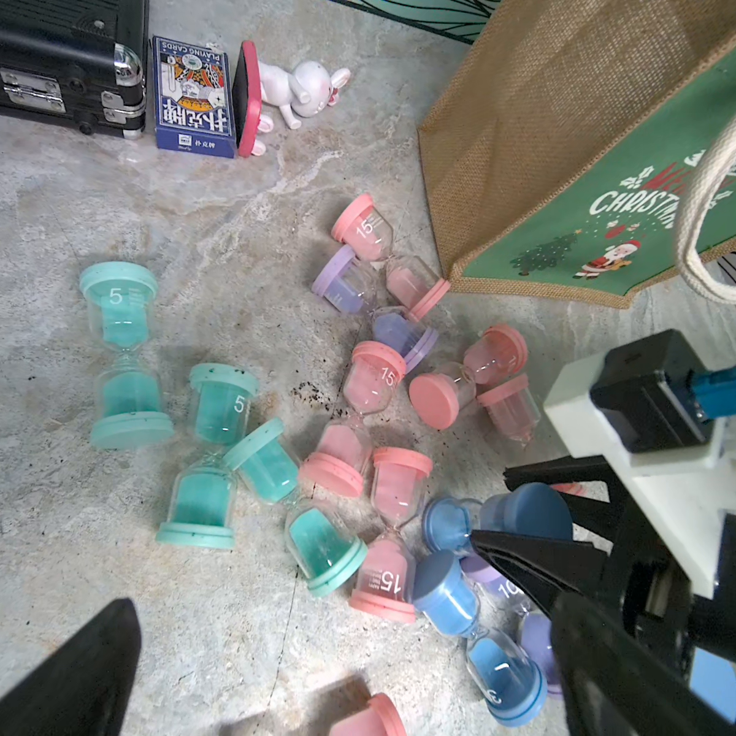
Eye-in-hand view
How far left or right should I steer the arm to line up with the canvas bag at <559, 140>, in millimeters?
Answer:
right by 147 millimeters
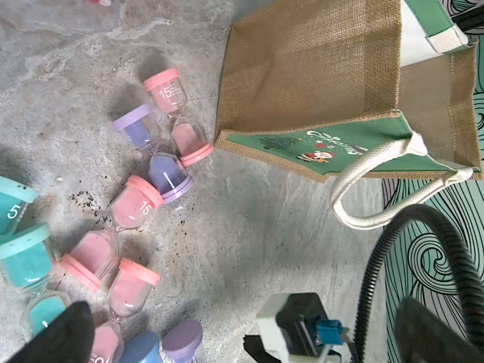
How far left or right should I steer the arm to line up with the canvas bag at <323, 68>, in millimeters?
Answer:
right by 81 millimeters
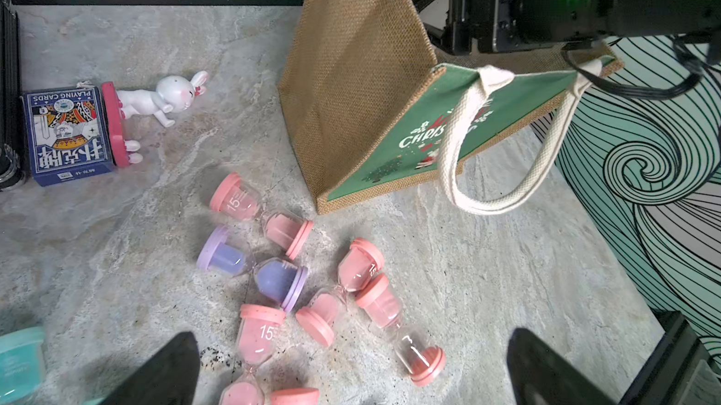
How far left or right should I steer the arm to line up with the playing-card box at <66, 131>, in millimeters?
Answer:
left by 277 millimeters
